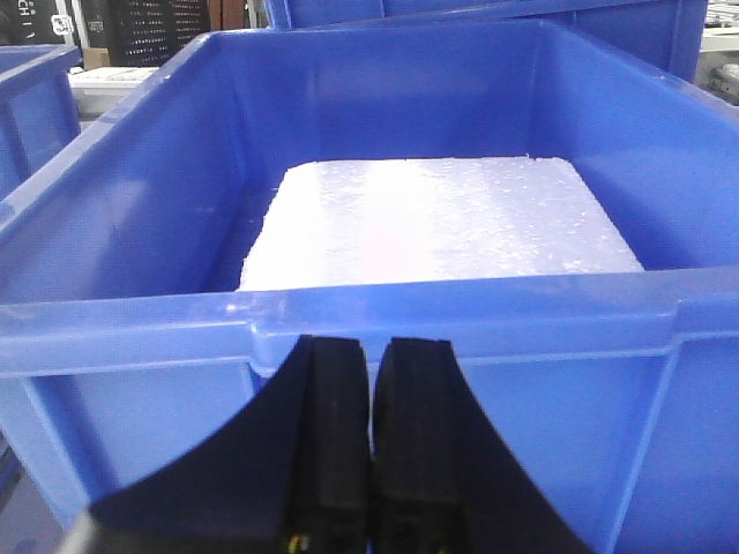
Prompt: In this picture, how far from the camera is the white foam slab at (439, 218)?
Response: 40.0 cm

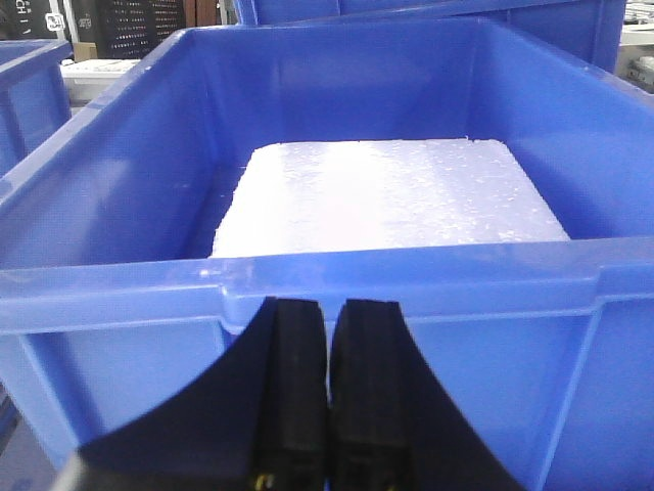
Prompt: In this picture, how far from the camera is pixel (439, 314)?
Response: 15.5 cm

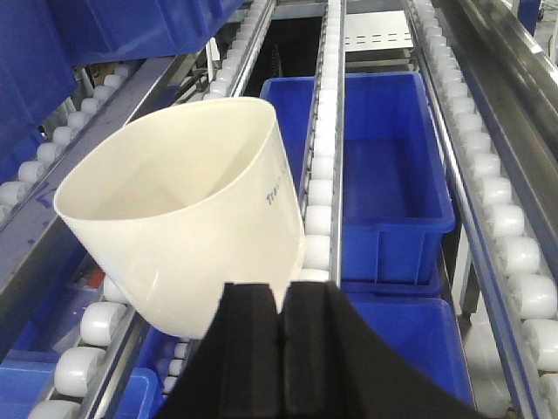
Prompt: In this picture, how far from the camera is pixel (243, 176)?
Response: 23.0 cm

